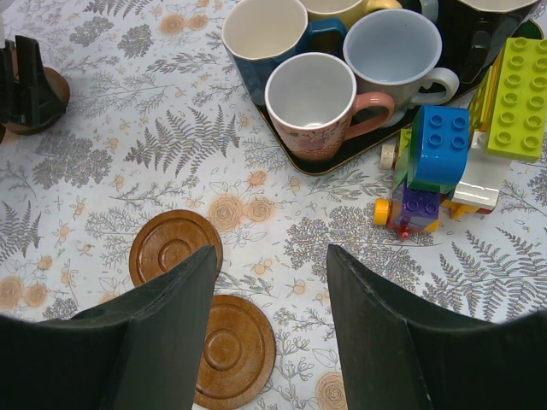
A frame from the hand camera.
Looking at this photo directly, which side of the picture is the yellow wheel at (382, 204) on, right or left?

right

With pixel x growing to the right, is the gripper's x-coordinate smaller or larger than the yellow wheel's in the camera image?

smaller

